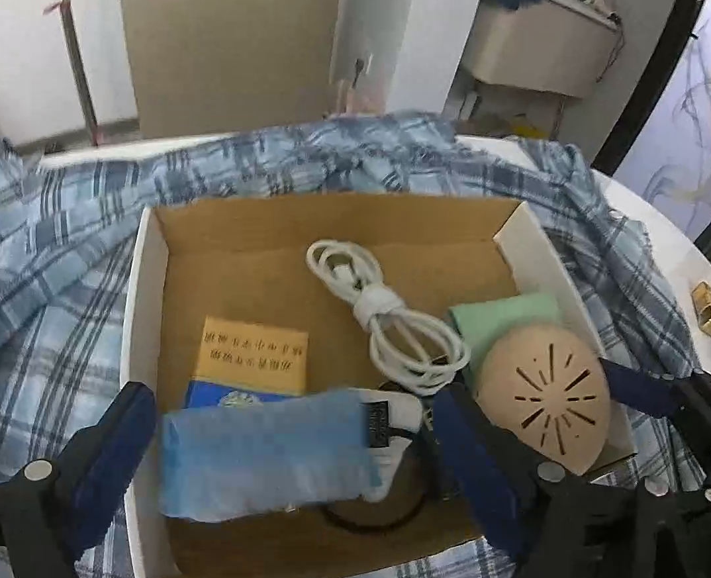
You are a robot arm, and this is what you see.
dist the surface at (x=11, y=22) to the surface at (x=482, y=214), in cm?
Looks like 153.2 cm.
If I'm looking through this camera, how far away is the surface at (x=273, y=471), in cm?
12.9 cm.
From this vantage point, how far off is the surface at (x=328, y=294), in cm?
That's 23.1 cm.
